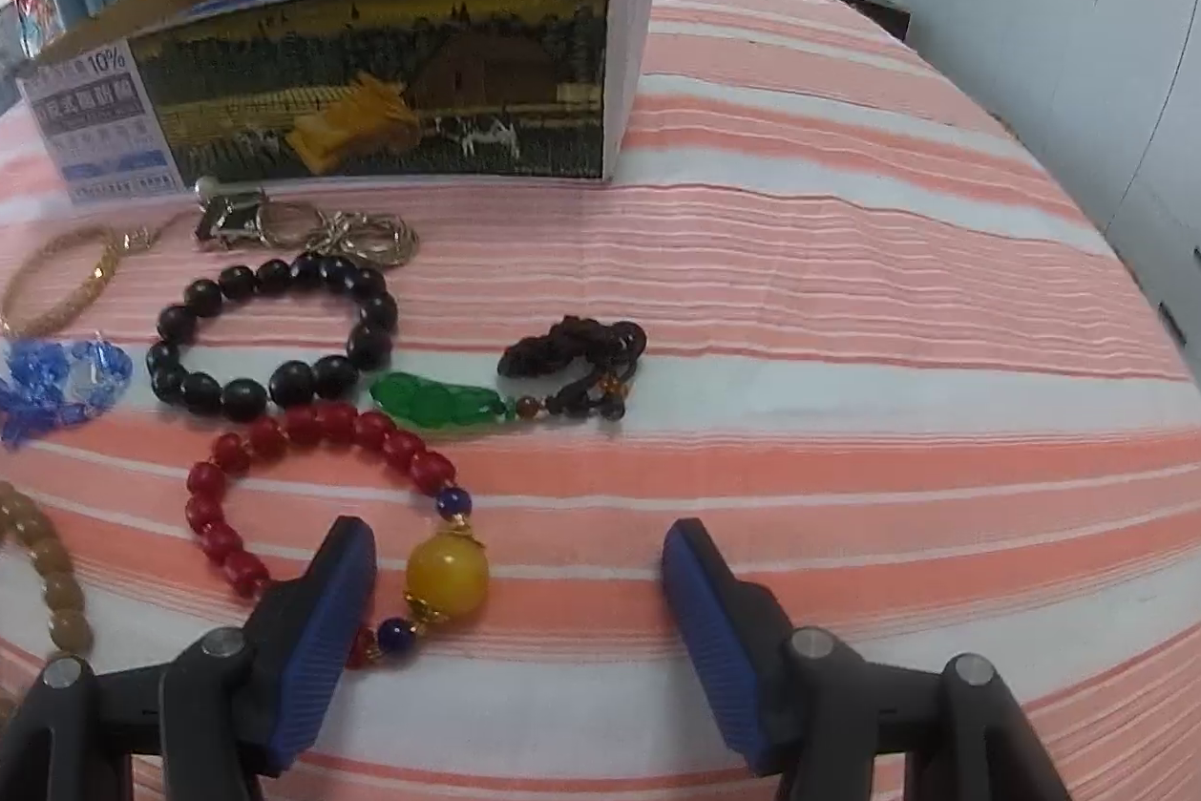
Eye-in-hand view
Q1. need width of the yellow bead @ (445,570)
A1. 17mm.

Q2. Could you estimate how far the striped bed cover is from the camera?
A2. 145mm.

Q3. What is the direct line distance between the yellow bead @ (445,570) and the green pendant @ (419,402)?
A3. 48mm.

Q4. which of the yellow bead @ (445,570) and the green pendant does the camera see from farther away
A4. The green pendant.

